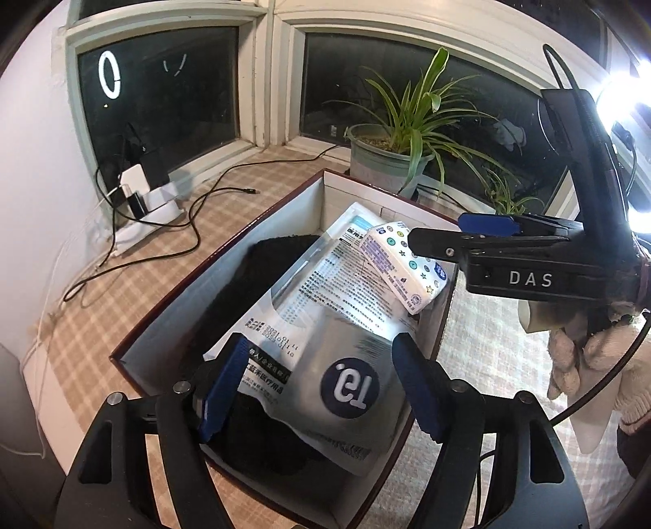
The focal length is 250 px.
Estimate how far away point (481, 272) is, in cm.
9.7
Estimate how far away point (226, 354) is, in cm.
9.3
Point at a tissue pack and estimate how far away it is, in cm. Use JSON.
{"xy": [399, 265], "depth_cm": 18.3}
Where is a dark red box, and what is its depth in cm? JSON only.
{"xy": [285, 216], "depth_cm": 26.6}
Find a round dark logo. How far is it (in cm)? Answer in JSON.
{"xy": [346, 391], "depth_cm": 13.7}
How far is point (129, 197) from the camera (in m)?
0.29
